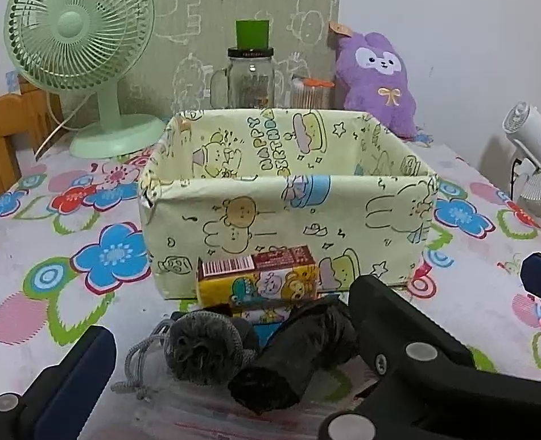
Quick sanity check: point (x=334, y=143) more than 20 centimeters out from the camera? Yes or no?
Yes.
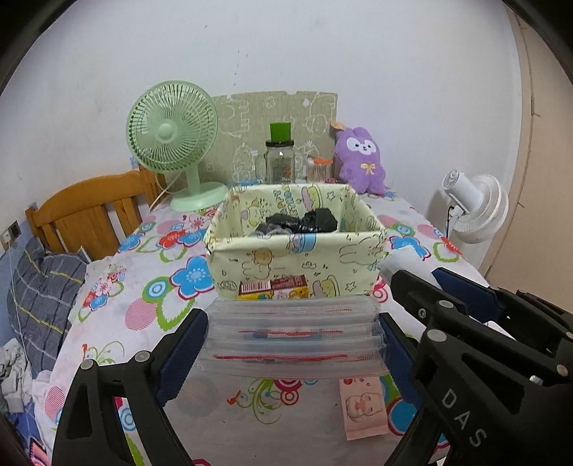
Quick sanity check: point (x=173, y=203) more than 24 centimeters out from the camera? Yes or no?
Yes.
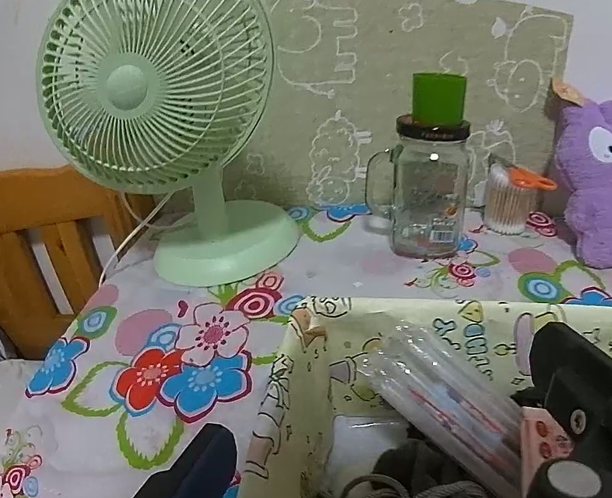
Quick sanity check: point (x=92, y=321) more than 20 centimeters out from the camera? Yes or no?
Yes.
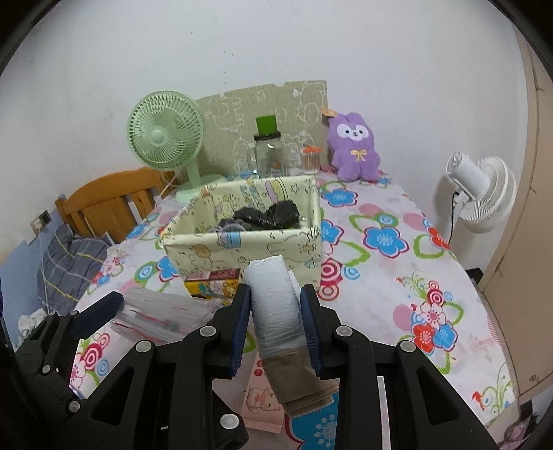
Quick sanity check: point (x=438, y=163) more than 20 centimeters out from the camera? Yes or no?
Yes.
